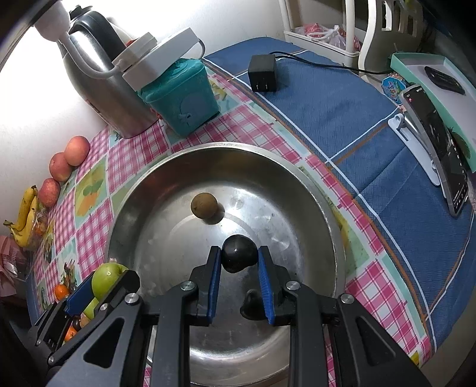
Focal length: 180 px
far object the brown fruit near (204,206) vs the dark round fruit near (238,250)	The brown fruit.
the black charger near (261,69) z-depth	19.4 cm.
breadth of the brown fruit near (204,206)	2.5 cm.
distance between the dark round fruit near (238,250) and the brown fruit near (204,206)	6.4 cm.
